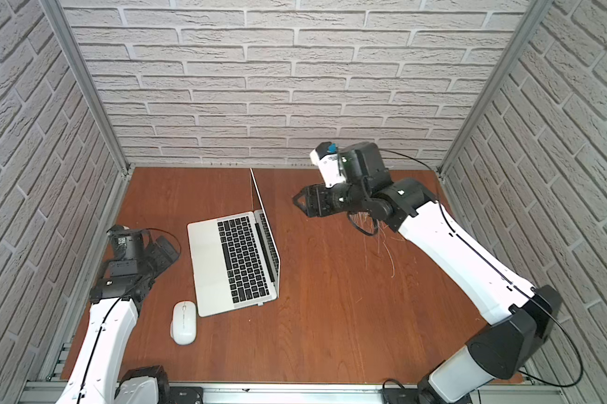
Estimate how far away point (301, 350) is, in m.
0.839
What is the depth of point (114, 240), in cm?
61.9
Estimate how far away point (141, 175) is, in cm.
122.0
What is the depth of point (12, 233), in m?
0.722
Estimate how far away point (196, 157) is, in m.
1.245
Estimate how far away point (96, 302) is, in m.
0.542
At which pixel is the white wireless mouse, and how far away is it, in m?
(183, 326), 0.842 m
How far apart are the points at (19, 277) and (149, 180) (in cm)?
53.3
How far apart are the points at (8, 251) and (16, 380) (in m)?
0.297
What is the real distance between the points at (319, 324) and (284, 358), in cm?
12.6
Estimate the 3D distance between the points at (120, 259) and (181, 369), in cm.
35.9
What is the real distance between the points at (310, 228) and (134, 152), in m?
0.698
